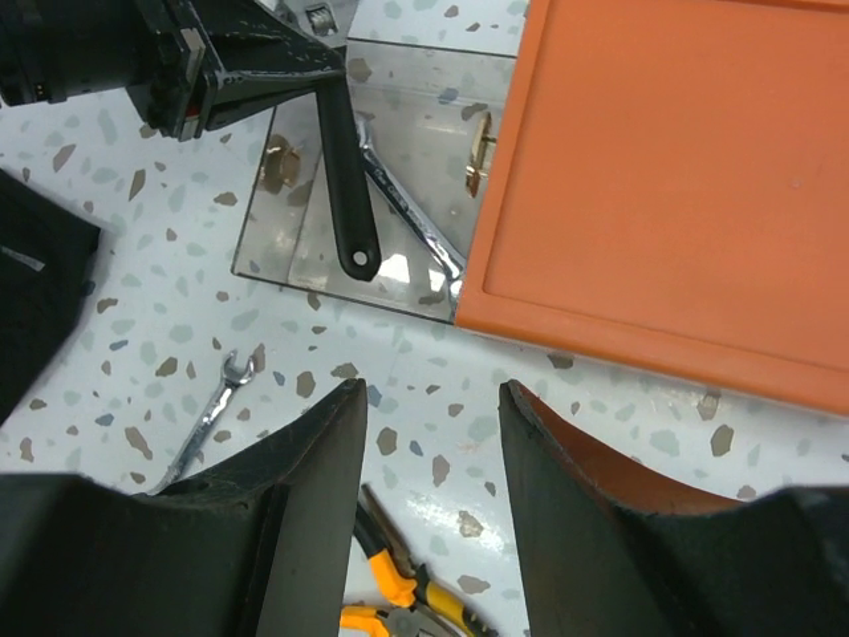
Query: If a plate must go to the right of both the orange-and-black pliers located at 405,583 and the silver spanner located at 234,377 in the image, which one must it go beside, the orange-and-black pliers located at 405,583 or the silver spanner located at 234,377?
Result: The orange-and-black pliers.
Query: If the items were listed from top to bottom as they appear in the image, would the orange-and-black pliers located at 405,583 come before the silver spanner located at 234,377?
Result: No.
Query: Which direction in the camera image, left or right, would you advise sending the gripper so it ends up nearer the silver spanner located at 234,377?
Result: Left.
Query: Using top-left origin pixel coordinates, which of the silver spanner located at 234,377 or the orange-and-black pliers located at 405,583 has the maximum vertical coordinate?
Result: The orange-and-black pliers.
